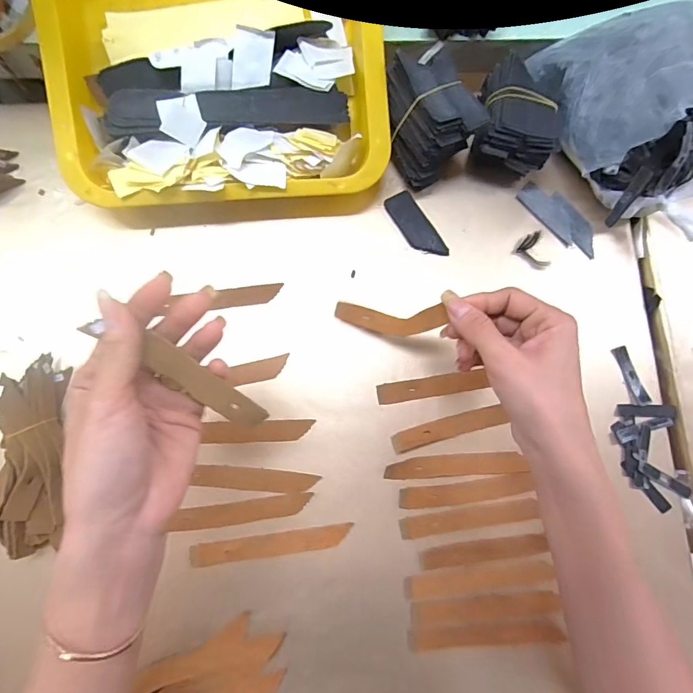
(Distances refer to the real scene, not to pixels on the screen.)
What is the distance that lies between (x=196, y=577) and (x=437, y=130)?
38.6 centimetres

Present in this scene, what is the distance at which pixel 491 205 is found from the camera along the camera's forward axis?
0.391 metres

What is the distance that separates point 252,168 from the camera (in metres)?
0.342

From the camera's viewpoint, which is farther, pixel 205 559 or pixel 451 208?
pixel 451 208

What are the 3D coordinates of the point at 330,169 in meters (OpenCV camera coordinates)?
(-0.013, -0.144, 0.353)

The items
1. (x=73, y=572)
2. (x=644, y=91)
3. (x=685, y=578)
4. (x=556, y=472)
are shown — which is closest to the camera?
(x=73, y=572)

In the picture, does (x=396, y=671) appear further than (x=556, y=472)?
Yes

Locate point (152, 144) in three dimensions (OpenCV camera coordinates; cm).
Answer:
(-15.6, -16.3, 34.7)

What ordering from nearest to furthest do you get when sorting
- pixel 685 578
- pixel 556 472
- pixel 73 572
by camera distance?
1. pixel 73 572
2. pixel 556 472
3. pixel 685 578

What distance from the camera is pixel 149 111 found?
336 millimetres

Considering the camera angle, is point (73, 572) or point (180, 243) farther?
point (180, 243)

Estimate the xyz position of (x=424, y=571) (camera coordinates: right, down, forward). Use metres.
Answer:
(0.062, 0.179, 0.343)

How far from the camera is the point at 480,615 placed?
0.336 metres

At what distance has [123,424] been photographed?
20.2cm

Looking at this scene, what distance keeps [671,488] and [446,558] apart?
202 mm

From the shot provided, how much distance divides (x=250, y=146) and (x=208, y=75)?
65 millimetres

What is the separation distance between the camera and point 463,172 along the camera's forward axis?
0.393 meters

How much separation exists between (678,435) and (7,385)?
0.540m

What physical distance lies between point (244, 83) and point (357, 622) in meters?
0.439

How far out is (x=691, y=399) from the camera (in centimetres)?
37.3

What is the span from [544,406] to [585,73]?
28.8 centimetres

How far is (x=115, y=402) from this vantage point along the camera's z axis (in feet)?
0.668

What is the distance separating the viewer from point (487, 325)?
28.2 cm
